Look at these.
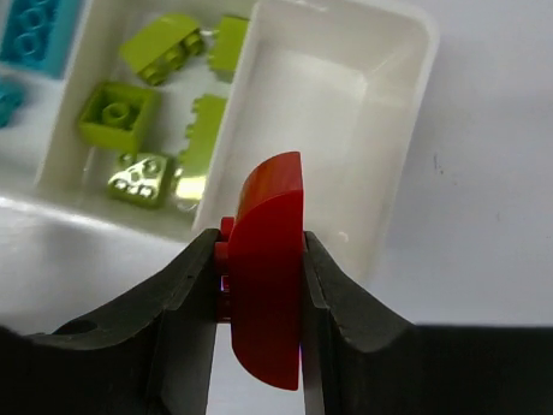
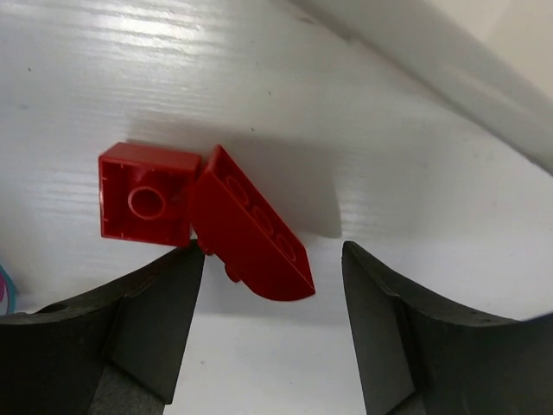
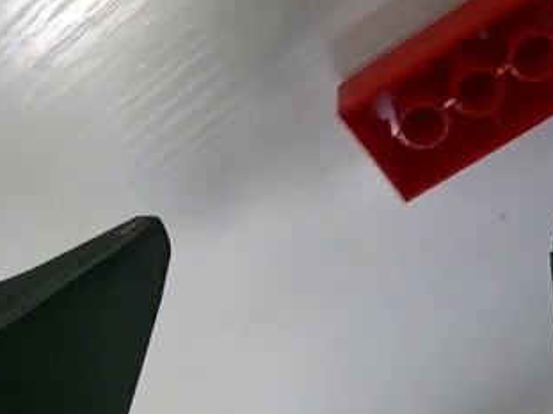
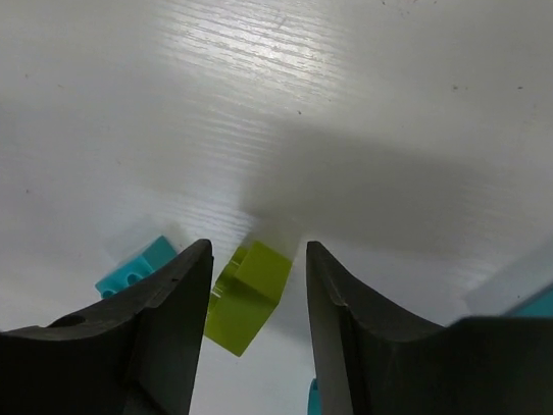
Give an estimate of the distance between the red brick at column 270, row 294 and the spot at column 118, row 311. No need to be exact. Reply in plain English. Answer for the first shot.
It comes to 5 centimetres.
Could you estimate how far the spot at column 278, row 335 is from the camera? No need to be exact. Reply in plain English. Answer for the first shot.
That's 13 centimetres.
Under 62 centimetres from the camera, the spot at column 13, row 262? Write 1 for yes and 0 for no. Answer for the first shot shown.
1
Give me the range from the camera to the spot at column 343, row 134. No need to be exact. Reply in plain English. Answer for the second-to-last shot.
Depth: 20 centimetres.
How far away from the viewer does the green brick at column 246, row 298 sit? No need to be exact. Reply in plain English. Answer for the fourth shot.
That's 15 centimetres.
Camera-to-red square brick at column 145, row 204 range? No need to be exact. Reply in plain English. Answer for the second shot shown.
12 centimetres from the camera.
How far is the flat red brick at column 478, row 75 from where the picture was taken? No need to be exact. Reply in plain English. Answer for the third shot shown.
It's 17 centimetres away.
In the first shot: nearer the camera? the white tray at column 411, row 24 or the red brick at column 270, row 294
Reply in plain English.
I'd say the red brick.
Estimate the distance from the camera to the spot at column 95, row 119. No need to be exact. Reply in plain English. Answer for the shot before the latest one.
20 centimetres, roughly.
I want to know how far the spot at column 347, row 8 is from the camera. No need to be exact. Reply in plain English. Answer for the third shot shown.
Its depth is about 18 centimetres.
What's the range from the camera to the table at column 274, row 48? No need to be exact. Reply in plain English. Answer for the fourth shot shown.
I'd estimate 14 centimetres.
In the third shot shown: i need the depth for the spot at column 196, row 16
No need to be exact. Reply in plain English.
Roughly 18 centimetres.
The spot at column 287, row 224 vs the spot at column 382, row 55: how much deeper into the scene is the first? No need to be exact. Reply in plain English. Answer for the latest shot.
It's 3 centimetres deeper.
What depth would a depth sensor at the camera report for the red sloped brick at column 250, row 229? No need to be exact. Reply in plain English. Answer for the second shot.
12 centimetres.
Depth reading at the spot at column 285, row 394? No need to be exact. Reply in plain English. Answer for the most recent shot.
Close to 20 centimetres.
